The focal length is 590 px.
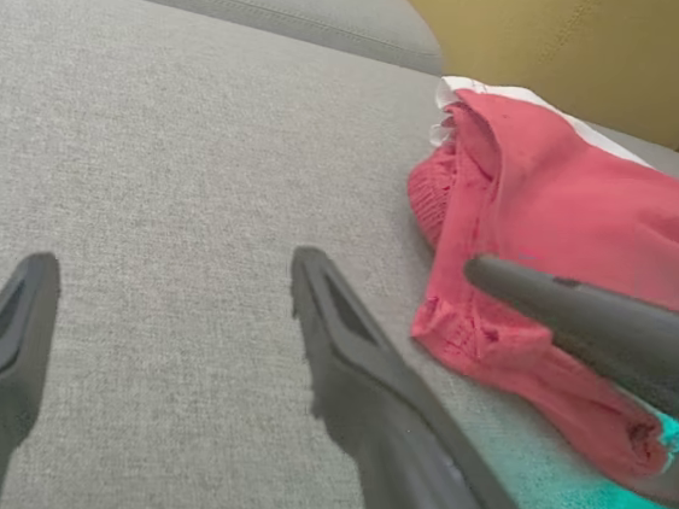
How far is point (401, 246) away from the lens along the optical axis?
0.285 meters

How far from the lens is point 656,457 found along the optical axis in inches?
9.78

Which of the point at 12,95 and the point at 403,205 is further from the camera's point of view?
the point at 403,205

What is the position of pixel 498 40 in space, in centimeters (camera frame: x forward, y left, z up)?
(76.9, -18.7, 26.0)

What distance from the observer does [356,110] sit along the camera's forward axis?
0.375 metres

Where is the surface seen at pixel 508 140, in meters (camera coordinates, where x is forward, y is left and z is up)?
(0.270, -0.068, 0.048)

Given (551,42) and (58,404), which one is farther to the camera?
(551,42)

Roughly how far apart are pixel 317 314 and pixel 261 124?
0.233 m

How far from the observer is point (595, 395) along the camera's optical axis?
9.55 inches

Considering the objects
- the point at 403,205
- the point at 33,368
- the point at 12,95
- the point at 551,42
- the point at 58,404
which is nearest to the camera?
the point at 33,368

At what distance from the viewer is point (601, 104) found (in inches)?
31.09

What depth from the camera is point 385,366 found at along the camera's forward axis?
8.3 centimetres

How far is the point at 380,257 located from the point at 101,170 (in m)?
0.126

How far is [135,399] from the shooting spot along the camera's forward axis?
0.171m

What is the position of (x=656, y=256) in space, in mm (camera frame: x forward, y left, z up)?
(270, -121, 0)

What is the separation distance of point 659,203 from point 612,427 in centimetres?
10.0

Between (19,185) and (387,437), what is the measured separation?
0.594 ft

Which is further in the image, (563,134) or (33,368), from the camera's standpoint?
(563,134)

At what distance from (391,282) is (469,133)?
0.075m

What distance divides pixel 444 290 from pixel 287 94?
16.4cm

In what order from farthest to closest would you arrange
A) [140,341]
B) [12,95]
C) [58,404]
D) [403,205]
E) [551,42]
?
[551,42] > [403,205] > [12,95] > [140,341] > [58,404]

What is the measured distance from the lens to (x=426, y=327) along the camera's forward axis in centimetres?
24.6

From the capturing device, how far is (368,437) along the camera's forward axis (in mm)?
80
